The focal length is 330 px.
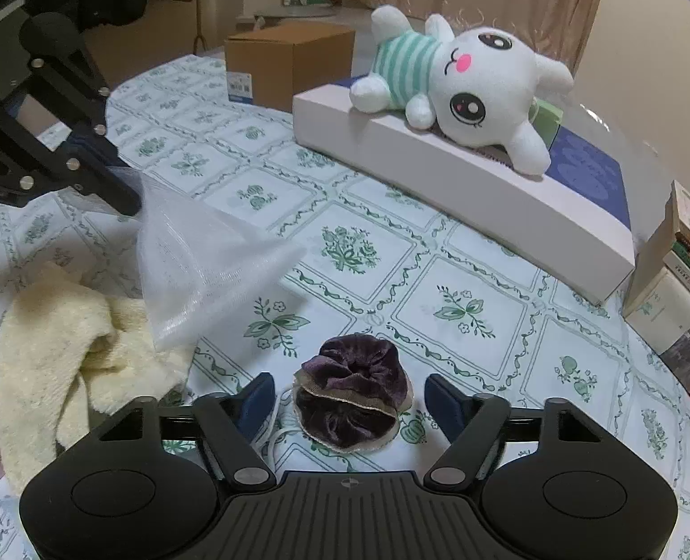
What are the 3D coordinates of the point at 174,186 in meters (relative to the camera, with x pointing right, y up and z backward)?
(-0.168, 0.094, -0.293)

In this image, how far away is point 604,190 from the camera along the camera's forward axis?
26.0 centimetres

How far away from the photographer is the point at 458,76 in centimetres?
22.0

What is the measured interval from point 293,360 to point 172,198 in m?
0.115

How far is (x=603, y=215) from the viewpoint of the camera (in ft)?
0.747

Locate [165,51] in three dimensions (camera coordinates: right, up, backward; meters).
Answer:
(-0.802, 1.041, -1.088)

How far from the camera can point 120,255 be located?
0.235 meters

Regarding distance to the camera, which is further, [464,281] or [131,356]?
[464,281]

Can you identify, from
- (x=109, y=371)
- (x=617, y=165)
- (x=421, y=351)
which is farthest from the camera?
(x=617, y=165)

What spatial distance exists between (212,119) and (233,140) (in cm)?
8.0

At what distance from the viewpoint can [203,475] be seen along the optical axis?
0.171 ft

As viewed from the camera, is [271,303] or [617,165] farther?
[617,165]

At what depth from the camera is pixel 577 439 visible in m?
0.064

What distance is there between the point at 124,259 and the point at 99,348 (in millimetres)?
108

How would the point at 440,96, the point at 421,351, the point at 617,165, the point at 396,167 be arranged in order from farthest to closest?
1. the point at 617,165
2. the point at 396,167
3. the point at 440,96
4. the point at 421,351

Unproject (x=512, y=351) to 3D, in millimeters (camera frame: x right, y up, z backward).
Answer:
(114, -47, -204)

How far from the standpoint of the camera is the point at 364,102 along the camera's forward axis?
27.0 centimetres

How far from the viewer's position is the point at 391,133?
27.2cm

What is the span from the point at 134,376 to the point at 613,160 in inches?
22.23

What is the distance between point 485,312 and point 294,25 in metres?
0.494

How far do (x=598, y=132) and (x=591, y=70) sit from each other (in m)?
0.314

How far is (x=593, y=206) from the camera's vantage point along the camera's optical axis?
9.24 inches

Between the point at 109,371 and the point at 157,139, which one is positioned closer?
the point at 109,371
